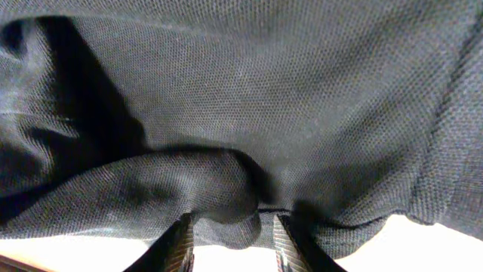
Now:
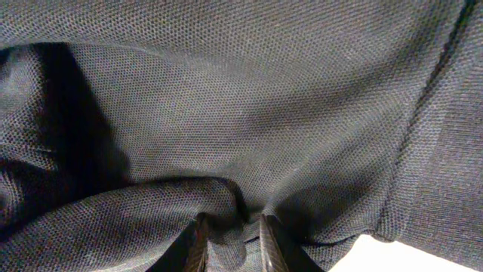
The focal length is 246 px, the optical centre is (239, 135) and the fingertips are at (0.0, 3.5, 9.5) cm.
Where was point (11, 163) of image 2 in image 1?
[39, 132]
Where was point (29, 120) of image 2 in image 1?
[45, 92]
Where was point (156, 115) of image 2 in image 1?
[159, 81]
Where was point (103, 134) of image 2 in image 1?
[116, 102]
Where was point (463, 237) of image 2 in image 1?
out of view
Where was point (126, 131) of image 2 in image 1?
[135, 99]
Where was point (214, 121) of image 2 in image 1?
[215, 84]
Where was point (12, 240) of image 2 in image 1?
[48, 196]
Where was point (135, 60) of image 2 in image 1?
[131, 27]
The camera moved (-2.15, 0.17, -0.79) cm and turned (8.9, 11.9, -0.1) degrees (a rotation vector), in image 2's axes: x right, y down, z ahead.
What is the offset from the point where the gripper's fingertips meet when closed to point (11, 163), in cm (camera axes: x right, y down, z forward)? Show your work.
Match in image 1: (39, 132)
Lens distortion: small
Without the rotation = (39, 132) rotated by (-8.9, -11.9, 0.1) degrees = (-68, 174)
Parallax in x = -68 - 11 = -79 px
Pixels from centre = -68 - 239 = -307 px
Depth = (focal length · move right - pixels from centre · move ahead) / parallax = (246 · (-2.15) - (-307) · (-0.79)) / (-79) = (-528.9 - 242.53) / (-79) = -771.43 / (-79) = 9.8 cm
Right of the camera = (x - centre x) · depth / focal length = (11 - 239) · 9.8 / 246 = -9.1 cm
Down from the camera = (y - centre y) · depth / focal length = (163 - 135) · 9.8 / 246 = 1.1 cm
Offset = (right, down, depth) - fingertips = (-9.1, 1.1, 9.8) - (0.0, 3.5, 9.5) = (-9.1, -2.4, 0.3) cm
Is that point where the fingertips would close? no
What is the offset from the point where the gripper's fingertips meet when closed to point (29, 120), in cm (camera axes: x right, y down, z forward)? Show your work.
Match in image 1: (45, 92)
Lens distortion: small
Without the rotation = (45, 92) rotated by (-8.9, -11.9, 0.1) degrees = (-51, 125)
Parallax in x = -51 - 29 = -80 px
Pixels from centre = -51 - 239 = -290 px
Depth = (focal length · move right - pixels from centre · move ahead) / parallax = (246 · (-2.15) - (-290) · (-0.79)) / (-80) = (-528.9 - 229.1) / (-80) = -758 / (-80) = 9.5 cm
Right of the camera = (x - centre x) · depth / focal length = (29 - 239) · 9.5 / 246 = -8.1 cm
Down from the camera = (y - centre y) · depth / focal length = (120 - 135) · 9.5 / 246 = -0.6 cm
Offset = (right, down, depth) - fingertips = (-8.1, -0.6, 9.5) - (0.0, 3.5, 9.5) = (-8.1, -4.1, 0.0) cm
Is that point where the fingertips would close? no
